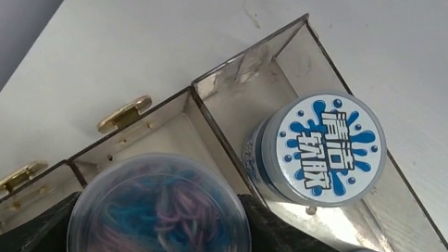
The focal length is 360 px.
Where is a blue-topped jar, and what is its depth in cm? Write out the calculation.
Pixel: (325, 148)
Opposite edges: (264, 167), (384, 135)
Span in pixels = √((384 − 264)² + (167 − 135)²) = 124 px
Real span ≈ 6.5 cm
Depth = focal length × real span ÷ span in pixels = 360 × 6.5 ÷ 124 = 18.9 cm
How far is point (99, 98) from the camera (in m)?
0.267
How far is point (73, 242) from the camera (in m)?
0.114
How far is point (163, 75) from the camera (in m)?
0.269
